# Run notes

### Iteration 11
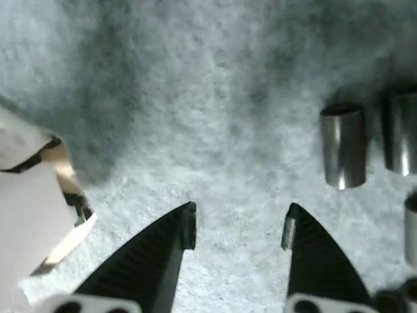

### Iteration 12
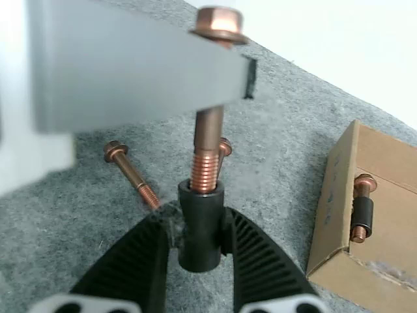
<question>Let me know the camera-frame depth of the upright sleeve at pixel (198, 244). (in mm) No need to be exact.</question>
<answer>The distance between the lens and the upright sleeve at pixel (198, 244) is 114 mm.</answer>
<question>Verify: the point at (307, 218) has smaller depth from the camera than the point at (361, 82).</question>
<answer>Yes.</answer>
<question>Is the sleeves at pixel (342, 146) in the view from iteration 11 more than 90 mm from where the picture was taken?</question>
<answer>Yes.</answer>
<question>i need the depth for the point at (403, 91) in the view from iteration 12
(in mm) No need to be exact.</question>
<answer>The distance between the lens and the point at (403, 91) in the view from iteration 12 is 428 mm.</answer>
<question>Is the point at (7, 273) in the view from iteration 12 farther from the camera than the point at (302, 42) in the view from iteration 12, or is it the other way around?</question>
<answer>Of the point at (7, 273) in the view from iteration 12 and the point at (302, 42) in the view from iteration 12, the one with the larger depth is the point at (302, 42) in the view from iteration 12.</answer>
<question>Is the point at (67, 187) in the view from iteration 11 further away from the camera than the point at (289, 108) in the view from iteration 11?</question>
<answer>Yes.</answer>
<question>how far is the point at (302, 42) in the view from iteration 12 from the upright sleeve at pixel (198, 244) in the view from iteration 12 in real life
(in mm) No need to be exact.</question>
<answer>The vector from the upright sleeve at pixel (198, 244) in the view from iteration 12 to the point at (302, 42) in the view from iteration 12 has a length of 446 mm.</answer>
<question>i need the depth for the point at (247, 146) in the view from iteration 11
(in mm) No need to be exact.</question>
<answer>Looking through the camera, the point at (247, 146) in the view from iteration 11 is about 151 mm away.</answer>
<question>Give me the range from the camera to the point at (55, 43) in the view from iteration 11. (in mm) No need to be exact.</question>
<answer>The point at (55, 43) in the view from iteration 11 sits 142 mm from the camera.</answer>
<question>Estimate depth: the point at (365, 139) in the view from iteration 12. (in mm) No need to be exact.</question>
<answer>The point at (365, 139) in the view from iteration 12 appears at a camera distance of 307 mm.</answer>
